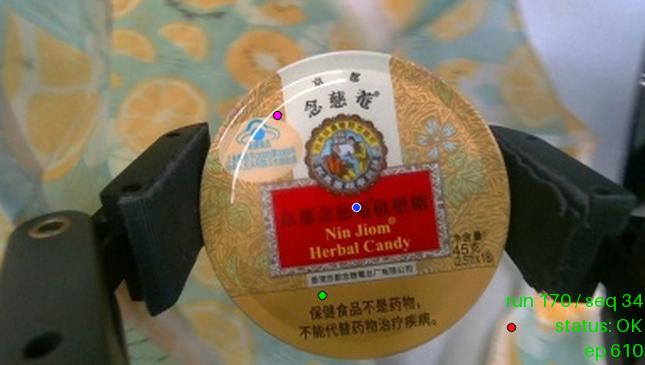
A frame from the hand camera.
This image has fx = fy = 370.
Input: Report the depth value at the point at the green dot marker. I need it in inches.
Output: It's roughly 3.0 inches from the lens.
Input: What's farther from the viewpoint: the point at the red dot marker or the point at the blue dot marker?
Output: The point at the red dot marker is deeper.
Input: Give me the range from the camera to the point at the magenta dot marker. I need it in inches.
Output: That's 3.0 inches.
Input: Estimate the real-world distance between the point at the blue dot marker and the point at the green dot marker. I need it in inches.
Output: approx 0.8 inches
